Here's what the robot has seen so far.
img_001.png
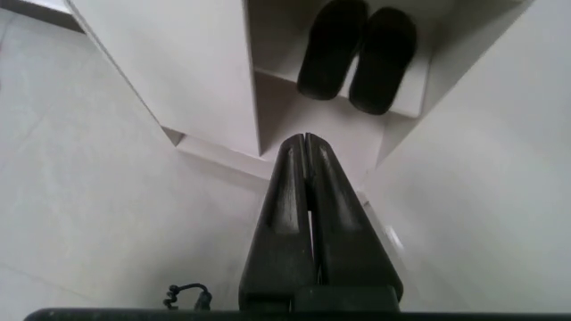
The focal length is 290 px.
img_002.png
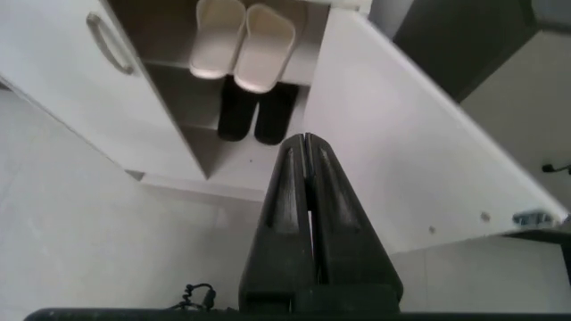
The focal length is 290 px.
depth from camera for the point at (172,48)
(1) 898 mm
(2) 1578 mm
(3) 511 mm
3
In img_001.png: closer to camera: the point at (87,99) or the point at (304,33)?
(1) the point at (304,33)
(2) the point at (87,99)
1
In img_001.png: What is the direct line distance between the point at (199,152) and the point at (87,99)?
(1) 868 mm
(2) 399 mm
2
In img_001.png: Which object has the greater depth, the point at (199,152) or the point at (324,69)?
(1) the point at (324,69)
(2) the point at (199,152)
2
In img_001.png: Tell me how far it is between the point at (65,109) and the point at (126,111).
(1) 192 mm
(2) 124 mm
1
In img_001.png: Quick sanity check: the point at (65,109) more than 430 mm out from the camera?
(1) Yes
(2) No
1
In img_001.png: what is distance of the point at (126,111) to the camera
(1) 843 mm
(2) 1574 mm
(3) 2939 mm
1
